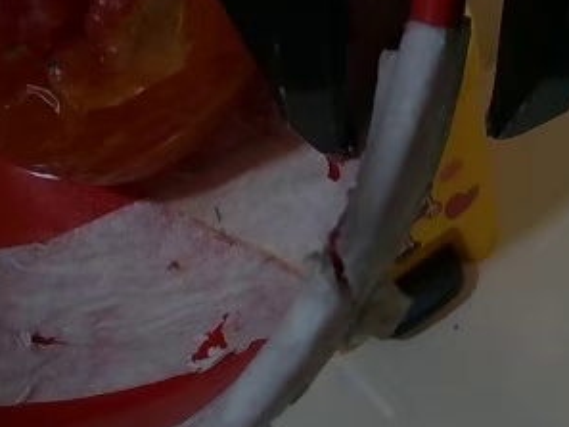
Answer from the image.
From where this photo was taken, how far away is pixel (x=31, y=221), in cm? ~16.8 cm.
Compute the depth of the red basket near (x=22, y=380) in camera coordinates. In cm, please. ~15.1 cm.
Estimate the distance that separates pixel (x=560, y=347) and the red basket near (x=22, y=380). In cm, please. ~51.0 cm.
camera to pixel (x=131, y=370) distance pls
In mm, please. ~155 mm.
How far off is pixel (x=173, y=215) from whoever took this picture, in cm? ~15.9 cm.
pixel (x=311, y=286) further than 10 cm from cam No.
